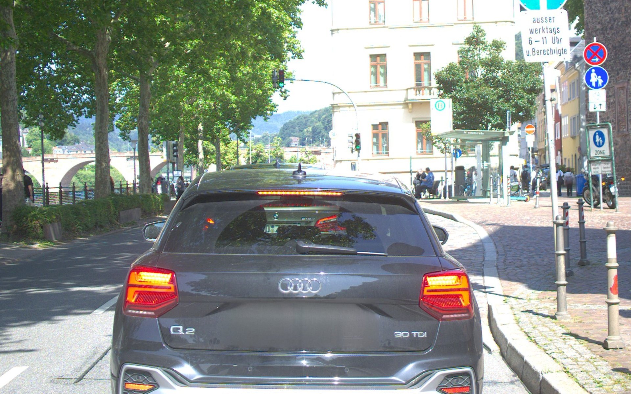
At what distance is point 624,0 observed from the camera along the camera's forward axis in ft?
169

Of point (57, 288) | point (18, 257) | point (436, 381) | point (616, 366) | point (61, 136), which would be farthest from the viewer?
point (61, 136)

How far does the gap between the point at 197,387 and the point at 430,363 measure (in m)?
1.02

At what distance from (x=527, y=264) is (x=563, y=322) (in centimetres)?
639

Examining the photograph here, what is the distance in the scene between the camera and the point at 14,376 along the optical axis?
327 inches

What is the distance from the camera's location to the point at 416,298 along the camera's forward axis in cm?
484

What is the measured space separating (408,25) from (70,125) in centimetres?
2666

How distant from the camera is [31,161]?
27532 mm

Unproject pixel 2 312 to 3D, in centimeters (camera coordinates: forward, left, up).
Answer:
(1268, 351, -134)

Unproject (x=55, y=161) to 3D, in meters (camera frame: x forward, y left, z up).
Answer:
(42.41, 9.70, 1.19)

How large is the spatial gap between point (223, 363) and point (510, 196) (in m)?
32.1

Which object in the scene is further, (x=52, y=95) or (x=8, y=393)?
(x=52, y=95)

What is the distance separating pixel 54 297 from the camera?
46.1 feet

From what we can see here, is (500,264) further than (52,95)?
No

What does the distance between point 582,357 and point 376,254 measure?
122 inches

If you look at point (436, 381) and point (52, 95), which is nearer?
point (436, 381)

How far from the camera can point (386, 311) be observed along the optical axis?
494cm

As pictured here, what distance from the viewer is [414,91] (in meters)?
68.7

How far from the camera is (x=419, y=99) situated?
67.5 m

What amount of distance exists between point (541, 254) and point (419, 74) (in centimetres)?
5192

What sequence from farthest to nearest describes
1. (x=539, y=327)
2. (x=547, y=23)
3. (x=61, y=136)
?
(x=61, y=136), (x=547, y=23), (x=539, y=327)

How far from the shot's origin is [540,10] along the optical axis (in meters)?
11.0

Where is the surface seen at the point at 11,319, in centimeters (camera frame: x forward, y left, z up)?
(1184, 317, -132)
